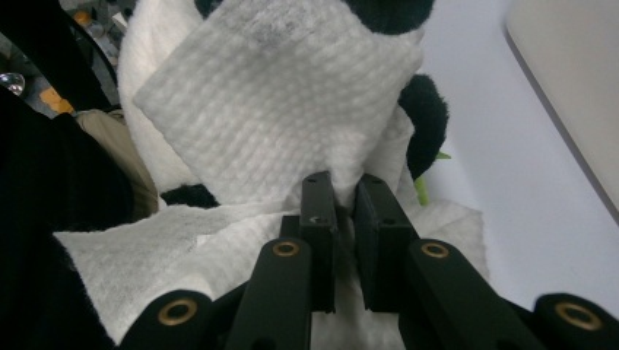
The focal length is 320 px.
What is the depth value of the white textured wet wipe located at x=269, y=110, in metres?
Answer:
That's 0.096 m.
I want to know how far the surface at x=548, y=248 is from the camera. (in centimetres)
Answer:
21.8 cm.
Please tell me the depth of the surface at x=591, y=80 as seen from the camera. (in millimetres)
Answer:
Estimated at 213 mm.
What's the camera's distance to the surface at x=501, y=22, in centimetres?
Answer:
The surface at x=501, y=22 sits about 29.6 cm away.
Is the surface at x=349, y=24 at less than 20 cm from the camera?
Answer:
Yes
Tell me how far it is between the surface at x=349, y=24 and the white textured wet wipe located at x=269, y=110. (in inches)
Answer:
Looks like 1.7 in.
